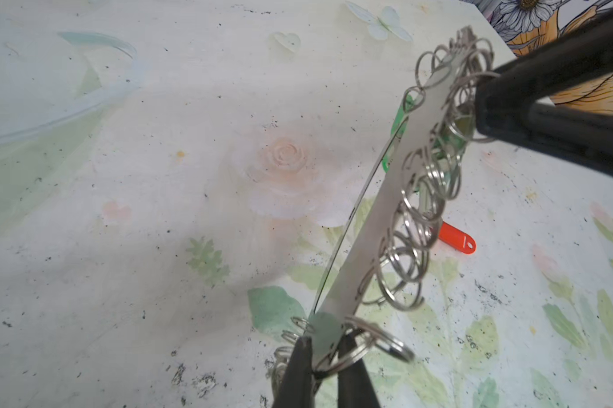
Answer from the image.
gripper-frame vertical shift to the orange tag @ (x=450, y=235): down: 9 centimetres
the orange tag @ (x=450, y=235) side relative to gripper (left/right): right
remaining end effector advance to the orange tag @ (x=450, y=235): 18 centimetres
